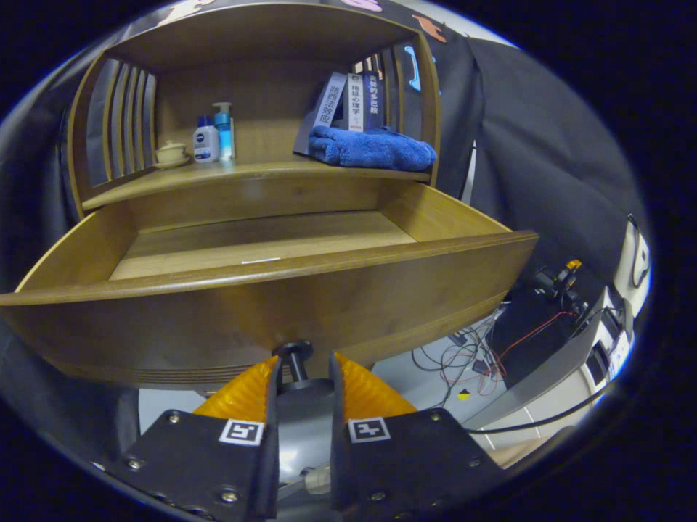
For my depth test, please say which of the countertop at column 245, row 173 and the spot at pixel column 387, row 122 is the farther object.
The spot at pixel column 387, row 122.

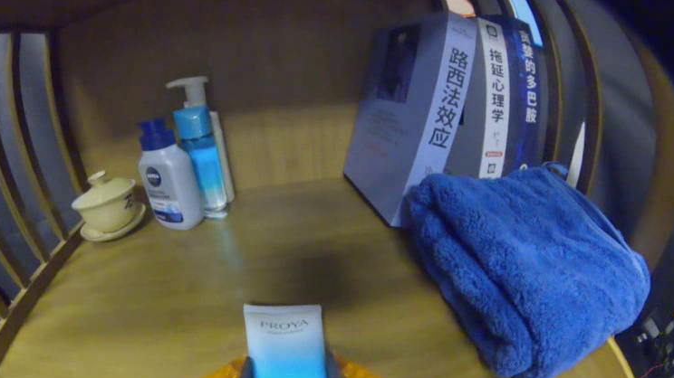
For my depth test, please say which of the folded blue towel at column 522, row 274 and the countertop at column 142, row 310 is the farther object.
The countertop.

